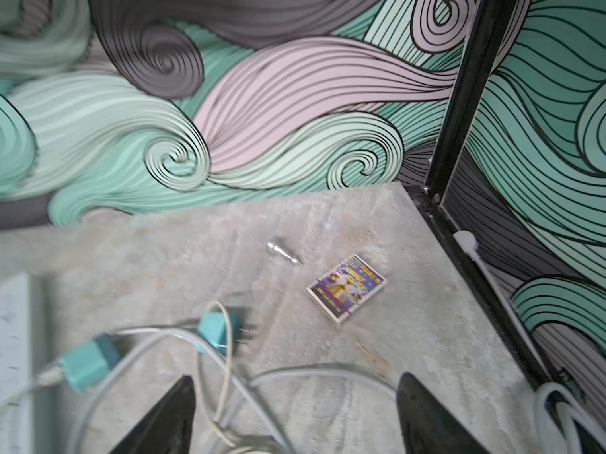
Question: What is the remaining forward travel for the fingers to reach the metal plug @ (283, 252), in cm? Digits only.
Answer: 29.0

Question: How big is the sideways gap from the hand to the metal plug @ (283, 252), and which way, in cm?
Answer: left: 1.2

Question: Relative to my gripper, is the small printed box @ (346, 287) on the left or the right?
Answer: right

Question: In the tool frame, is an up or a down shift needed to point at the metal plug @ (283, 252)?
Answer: down

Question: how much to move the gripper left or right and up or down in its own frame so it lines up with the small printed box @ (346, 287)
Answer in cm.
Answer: right: 7.2; down: 12.7

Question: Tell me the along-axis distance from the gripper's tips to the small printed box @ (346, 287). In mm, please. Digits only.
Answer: 228

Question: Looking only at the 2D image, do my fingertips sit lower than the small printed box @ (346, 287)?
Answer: yes

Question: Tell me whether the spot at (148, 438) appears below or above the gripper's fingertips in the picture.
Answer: below

